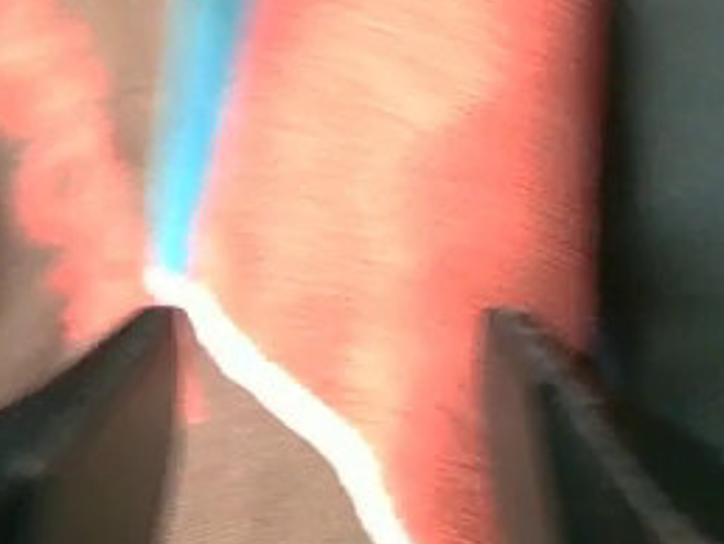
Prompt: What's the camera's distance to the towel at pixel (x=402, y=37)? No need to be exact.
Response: 17 cm

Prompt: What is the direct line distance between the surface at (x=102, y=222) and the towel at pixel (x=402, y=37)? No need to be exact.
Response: 11 cm

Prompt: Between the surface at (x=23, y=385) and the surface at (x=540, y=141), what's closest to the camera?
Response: the surface at (x=540, y=141)

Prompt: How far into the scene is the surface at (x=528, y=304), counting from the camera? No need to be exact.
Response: 16 cm

